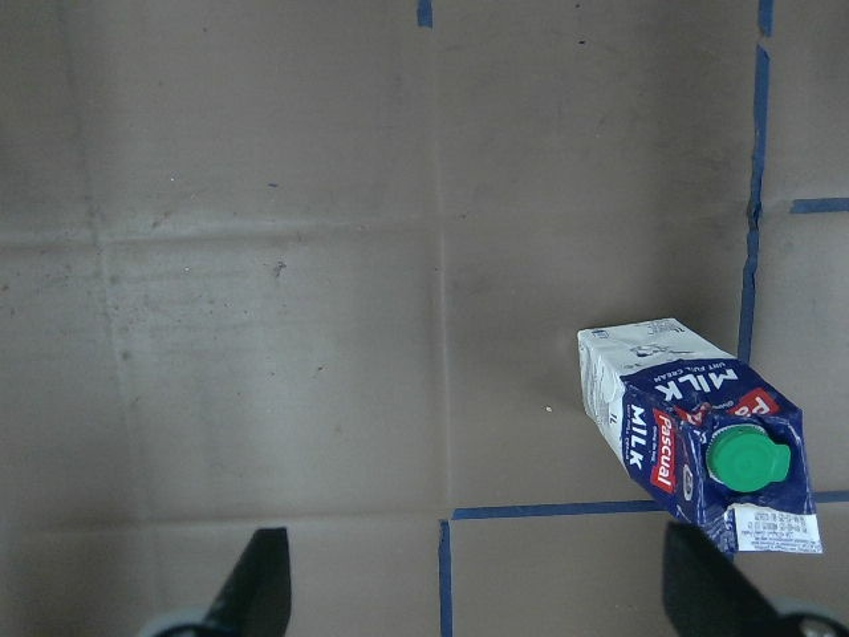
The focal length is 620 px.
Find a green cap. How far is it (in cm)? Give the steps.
Location: (744, 458)
Edges: (715, 438), (779, 481)
Size in the image = √((779 − 715)² + (481 − 438)²) = 77 px
Actual size ≈ 3.7 cm
Distance from the camera = focal length × actual size ÷ size in the image = 620 × 3.7 ÷ 77 = 29.8 cm
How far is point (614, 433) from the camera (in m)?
0.39
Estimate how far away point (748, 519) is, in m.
0.30
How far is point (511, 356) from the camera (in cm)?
47.2
